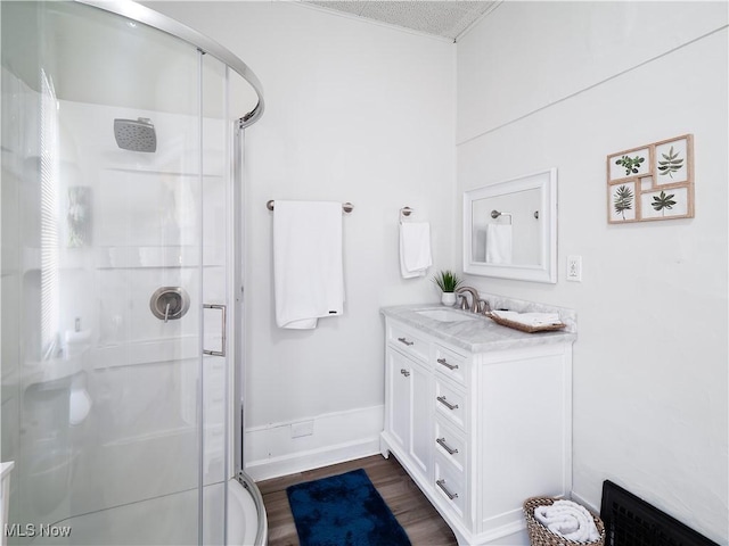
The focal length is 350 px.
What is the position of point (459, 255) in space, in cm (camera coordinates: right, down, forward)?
(63, -12, 230)

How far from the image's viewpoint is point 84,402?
0.98m

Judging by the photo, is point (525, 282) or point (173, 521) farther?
point (525, 282)

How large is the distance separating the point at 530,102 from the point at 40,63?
1.88 meters

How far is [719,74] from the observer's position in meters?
1.07

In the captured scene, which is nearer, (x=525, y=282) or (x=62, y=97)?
(x=62, y=97)

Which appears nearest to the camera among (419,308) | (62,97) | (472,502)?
(62,97)

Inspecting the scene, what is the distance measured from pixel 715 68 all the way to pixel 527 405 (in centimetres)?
130

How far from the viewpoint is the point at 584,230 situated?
148cm

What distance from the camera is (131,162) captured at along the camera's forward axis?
977 mm

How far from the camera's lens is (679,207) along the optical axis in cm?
116

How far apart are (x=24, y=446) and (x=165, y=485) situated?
376mm

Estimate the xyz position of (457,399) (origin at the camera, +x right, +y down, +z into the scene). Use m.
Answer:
(0.38, 0.52, 1.44)

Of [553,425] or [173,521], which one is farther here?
[553,425]

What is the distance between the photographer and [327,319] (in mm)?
2072

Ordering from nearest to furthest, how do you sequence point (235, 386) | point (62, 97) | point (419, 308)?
point (62, 97) < point (235, 386) < point (419, 308)

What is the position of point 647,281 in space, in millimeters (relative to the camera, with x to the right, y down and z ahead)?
(1022, 31, 1263)

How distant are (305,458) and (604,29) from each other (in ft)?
8.16

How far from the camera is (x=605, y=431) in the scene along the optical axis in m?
1.42

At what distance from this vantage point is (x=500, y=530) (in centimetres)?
139

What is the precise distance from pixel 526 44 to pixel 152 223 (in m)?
1.89

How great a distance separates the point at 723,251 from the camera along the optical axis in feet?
3.47

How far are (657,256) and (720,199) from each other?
9.4 inches
